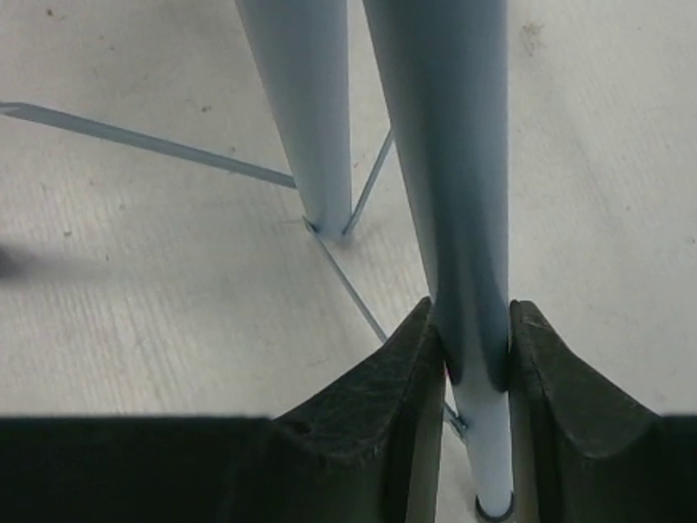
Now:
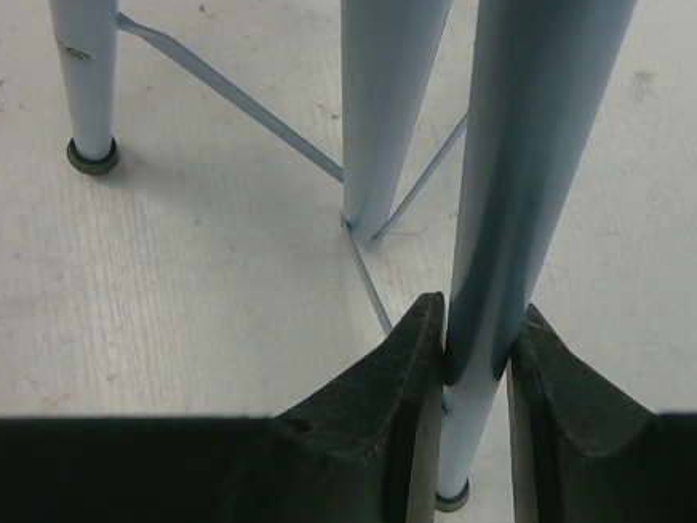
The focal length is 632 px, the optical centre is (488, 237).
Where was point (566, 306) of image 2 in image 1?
hidden
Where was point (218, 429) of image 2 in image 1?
on the gripper
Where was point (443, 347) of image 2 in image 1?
on the gripper
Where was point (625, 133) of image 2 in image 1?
[518, 90]
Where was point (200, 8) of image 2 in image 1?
[48, 13]
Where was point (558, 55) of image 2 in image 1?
moved
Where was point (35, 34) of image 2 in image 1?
out of view
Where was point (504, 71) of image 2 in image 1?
moved
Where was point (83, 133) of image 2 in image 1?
out of view
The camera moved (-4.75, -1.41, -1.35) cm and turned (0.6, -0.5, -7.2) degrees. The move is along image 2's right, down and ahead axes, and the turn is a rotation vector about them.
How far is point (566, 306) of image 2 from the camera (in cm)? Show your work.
Same point in image 1: hidden, so can't triangulate
Depth by eye ≈ 32.3 cm
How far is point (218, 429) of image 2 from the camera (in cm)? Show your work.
Same point in image 1: it moves with the camera, so can't triangulate
Depth by eye ≈ 3.3 cm
